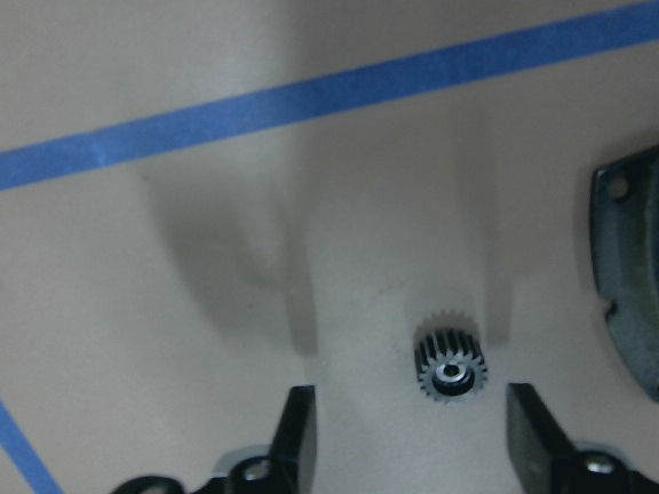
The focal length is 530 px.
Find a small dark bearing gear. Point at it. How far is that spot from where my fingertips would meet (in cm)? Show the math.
Where the fingertips would meet: pixel (410, 411), depth: about 16.0 cm
Small dark bearing gear: pixel (449, 357), depth: about 16.2 cm
Forward = object depth - fingertip depth = 16.2 - 16.0 = 0.2 cm
Right of the fingertips: about 1.2 cm
Down from the fingertips: about -1.6 cm
Straight-line distance = sqrt(forward^2 + right^2 + down^2) = sqrt(0.2^2 + 1.2^2 + (-1.6)^2) = 2.0 cm
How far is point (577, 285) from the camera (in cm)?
16.3
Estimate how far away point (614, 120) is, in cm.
14.2
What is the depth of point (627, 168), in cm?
14.4
